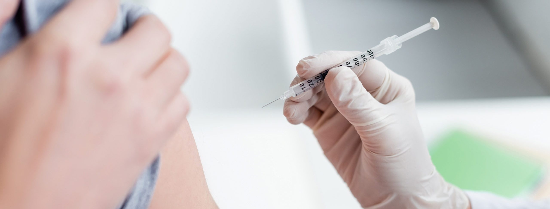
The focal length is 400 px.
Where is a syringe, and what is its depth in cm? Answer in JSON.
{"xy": [359, 58], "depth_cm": 30.2}
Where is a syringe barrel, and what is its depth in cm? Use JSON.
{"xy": [347, 63], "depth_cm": 30.5}
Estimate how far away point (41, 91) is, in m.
0.15
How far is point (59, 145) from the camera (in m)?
0.16
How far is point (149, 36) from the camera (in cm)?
17.5
